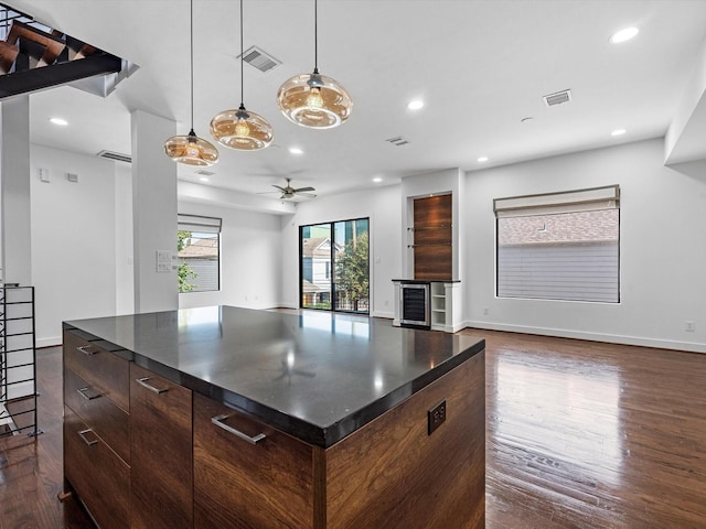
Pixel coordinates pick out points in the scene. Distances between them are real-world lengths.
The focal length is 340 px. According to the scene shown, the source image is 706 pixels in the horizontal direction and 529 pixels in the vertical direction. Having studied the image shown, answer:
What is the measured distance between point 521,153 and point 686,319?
3220 mm

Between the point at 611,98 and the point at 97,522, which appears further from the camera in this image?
the point at 611,98

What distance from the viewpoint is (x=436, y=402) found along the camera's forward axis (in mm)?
1050

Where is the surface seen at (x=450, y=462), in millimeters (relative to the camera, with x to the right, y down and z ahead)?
(325, 659, 1129)

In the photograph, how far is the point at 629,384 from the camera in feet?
11.1

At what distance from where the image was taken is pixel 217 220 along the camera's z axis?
8.11 meters

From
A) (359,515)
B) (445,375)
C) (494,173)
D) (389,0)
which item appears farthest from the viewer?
(494,173)

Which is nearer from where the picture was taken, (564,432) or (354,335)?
(354,335)

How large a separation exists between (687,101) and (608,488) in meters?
3.74

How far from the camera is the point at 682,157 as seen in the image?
174 inches

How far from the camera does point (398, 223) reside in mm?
7555

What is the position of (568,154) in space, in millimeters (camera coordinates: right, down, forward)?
(3457, -1760, 5441)

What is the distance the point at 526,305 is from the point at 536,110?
10.7ft

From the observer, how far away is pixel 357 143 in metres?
4.99

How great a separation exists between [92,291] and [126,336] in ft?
16.7

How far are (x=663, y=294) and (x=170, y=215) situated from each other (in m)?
6.58

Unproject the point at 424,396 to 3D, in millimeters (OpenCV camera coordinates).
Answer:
(207, 383, 987)

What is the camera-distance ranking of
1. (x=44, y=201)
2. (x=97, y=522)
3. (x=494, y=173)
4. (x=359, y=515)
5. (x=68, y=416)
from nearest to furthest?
(x=359, y=515), (x=97, y=522), (x=68, y=416), (x=44, y=201), (x=494, y=173)

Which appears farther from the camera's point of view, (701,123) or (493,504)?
(701,123)

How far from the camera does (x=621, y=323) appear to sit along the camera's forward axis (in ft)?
16.6

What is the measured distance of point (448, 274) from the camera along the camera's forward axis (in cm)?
648

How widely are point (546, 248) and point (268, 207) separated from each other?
6283 millimetres

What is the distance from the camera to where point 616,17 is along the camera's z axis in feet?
7.92
